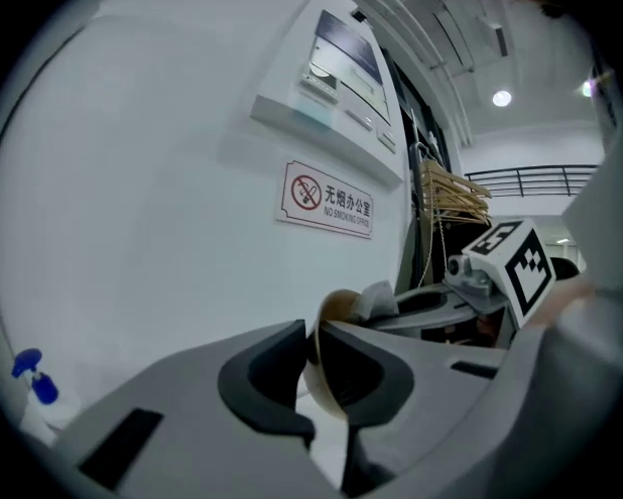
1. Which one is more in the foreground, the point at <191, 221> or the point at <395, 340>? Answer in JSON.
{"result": "point at <395, 340>"}
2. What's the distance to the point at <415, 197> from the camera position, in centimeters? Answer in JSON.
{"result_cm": 38.0}
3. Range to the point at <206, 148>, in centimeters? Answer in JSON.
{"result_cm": 17.0}
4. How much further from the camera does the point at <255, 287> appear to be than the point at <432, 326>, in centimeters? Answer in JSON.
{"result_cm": 12.7}
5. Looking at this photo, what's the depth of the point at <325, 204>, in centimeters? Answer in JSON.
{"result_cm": 29.1}
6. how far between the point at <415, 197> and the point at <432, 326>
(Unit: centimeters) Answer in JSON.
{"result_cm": 41.4}
